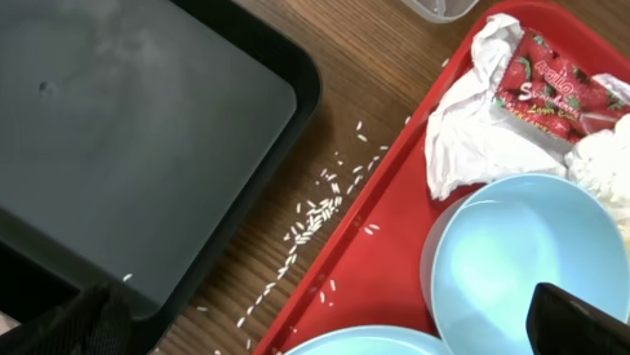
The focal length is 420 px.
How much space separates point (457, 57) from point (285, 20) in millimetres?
110

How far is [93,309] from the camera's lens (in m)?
0.085

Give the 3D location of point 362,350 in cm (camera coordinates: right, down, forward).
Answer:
(2.8, 10.3, 25.4)

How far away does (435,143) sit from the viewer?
26.2 cm

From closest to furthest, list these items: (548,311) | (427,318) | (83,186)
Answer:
(548,311)
(83,186)
(427,318)

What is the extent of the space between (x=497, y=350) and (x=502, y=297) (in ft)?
0.106

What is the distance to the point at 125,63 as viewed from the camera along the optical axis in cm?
24.4

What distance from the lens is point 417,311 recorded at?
26.3 cm

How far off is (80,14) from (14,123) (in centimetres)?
7.2

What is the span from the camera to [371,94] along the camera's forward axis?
0.873 ft

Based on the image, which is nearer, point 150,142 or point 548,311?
point 548,311

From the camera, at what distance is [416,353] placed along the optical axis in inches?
10.17

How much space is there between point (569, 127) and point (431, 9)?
0.380 feet

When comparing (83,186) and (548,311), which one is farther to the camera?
(83,186)

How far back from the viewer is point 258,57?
24.9cm

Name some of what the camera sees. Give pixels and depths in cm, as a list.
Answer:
- black tray (84,93): 24.2 cm
- red tray (380,221): 26.2 cm

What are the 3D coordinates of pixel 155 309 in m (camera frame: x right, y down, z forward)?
(-0.091, 0.075, 0.245)

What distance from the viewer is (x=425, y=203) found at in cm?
26.6
